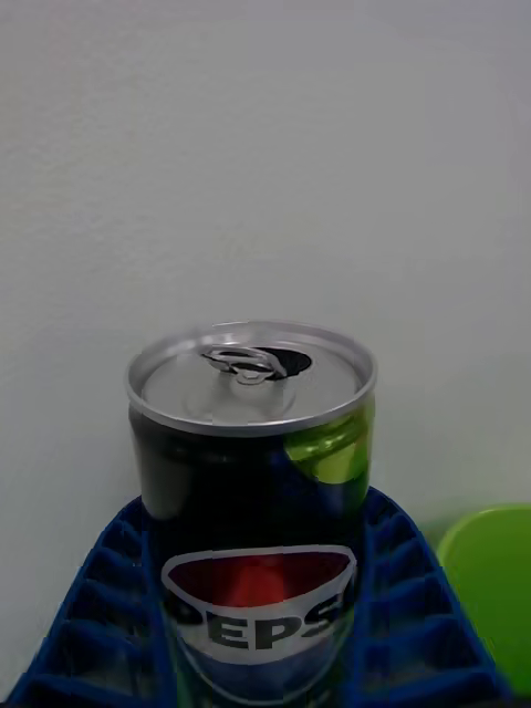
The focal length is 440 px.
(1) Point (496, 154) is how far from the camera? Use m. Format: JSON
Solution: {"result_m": 0.182}
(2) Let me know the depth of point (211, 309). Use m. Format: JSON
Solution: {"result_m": 0.172}
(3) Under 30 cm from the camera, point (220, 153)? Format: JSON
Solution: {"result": true}
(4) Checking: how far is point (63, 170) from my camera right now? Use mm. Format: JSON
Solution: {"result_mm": 139}
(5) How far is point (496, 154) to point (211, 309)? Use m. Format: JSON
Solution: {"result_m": 0.136}
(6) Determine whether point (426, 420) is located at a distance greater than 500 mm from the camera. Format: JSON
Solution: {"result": false}
